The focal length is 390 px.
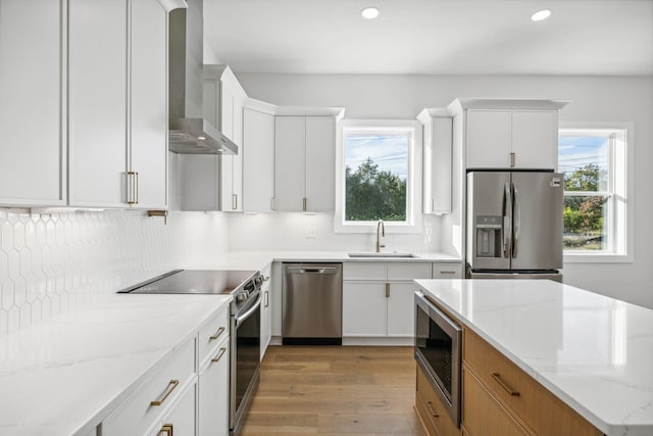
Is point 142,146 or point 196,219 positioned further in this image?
point 196,219

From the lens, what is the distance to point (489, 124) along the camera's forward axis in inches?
146

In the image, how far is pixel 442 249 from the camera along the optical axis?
14.3ft

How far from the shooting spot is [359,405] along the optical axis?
2.62 metres

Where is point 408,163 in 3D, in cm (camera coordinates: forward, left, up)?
(448, -95, 62)

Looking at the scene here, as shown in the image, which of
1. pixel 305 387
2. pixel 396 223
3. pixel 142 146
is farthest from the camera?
pixel 396 223

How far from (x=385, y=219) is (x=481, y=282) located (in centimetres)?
215

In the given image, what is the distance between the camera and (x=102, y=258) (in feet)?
6.48

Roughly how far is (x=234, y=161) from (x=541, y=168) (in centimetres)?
290

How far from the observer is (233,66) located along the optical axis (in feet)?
13.5

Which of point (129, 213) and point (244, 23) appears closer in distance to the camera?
point (129, 213)

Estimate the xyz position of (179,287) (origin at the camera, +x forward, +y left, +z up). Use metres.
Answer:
(2.24, 0.85, -0.40)

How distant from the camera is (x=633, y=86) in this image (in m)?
4.35

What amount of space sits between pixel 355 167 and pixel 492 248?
1725 mm

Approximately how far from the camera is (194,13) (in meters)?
2.47

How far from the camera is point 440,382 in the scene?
1961mm

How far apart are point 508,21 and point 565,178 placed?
83.1 inches

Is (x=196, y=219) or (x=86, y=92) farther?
(x=196, y=219)

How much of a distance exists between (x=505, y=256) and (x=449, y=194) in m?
0.86

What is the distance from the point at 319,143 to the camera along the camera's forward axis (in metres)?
4.01

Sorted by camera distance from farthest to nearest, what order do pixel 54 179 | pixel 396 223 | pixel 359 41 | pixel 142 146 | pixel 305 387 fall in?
pixel 396 223
pixel 359 41
pixel 305 387
pixel 142 146
pixel 54 179

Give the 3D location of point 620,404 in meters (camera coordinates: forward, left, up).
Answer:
(0.84, -0.64, -0.40)

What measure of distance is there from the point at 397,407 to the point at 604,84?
4.20 meters
